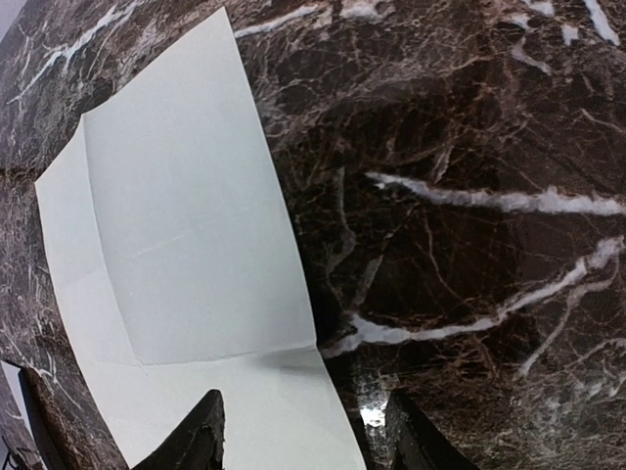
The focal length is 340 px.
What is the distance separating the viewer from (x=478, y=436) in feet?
0.283

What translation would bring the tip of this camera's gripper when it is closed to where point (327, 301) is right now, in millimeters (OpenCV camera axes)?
(7, -32, 10)

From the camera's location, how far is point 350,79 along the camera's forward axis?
0.303 ft

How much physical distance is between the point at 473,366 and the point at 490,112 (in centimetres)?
7.3

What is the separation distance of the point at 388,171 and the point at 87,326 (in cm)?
18.7

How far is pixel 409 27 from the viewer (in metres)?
0.083

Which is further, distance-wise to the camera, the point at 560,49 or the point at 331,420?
the point at 331,420

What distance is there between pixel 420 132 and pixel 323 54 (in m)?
0.039

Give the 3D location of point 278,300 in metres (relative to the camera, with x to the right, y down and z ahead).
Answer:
(-0.008, 0.021, 0.110)

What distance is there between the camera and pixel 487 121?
0.257ft

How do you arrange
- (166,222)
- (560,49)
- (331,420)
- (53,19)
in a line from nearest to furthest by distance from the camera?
(560,49) → (331,420) → (166,222) → (53,19)

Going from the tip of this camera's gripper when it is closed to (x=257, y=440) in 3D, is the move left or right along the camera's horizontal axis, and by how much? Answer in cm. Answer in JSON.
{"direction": "left", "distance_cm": 2.0}

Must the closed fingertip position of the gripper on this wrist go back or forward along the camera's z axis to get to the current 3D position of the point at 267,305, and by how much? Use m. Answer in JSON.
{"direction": "forward", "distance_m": 0.019}

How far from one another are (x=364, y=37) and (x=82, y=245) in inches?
6.75

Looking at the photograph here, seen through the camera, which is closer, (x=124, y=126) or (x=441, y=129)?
(x=441, y=129)

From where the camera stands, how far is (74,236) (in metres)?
0.163

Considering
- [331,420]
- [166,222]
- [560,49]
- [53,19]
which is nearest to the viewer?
[560,49]

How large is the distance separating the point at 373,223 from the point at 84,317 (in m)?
0.177

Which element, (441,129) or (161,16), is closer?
(441,129)

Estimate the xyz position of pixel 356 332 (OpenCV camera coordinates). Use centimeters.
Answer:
(1.6, 3.0, 10.0)

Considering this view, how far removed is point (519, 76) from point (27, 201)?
296 millimetres

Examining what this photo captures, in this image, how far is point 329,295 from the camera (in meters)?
0.103

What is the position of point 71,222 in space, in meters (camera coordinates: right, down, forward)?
(-0.135, -0.008, 0.163)

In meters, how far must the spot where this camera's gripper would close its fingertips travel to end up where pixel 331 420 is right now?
0.022

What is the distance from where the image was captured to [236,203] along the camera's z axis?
0.113m

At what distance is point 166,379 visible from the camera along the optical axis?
0.141 meters

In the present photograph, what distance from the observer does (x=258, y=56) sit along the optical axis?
104 millimetres
